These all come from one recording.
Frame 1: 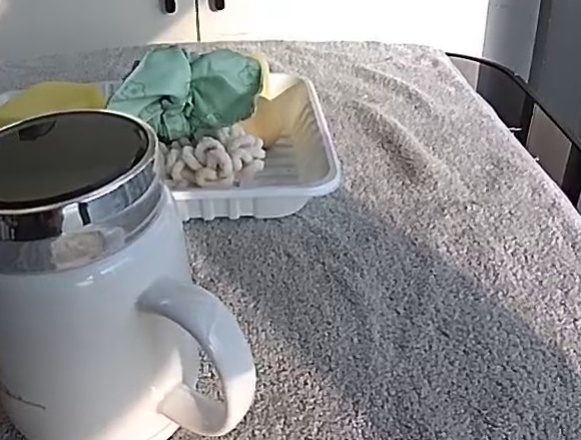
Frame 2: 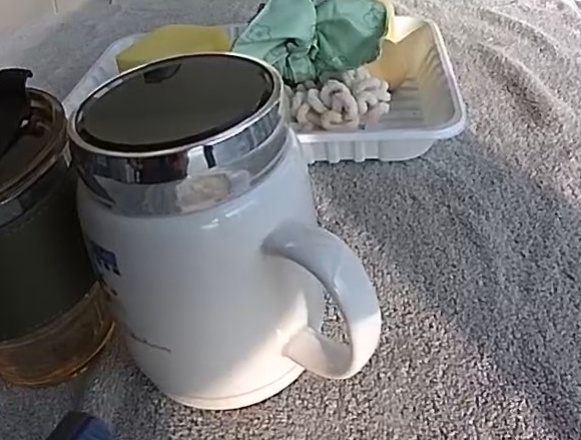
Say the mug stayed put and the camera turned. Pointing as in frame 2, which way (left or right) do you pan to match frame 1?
right
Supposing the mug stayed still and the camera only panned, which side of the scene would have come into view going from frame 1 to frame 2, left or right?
left
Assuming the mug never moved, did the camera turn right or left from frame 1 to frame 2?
left
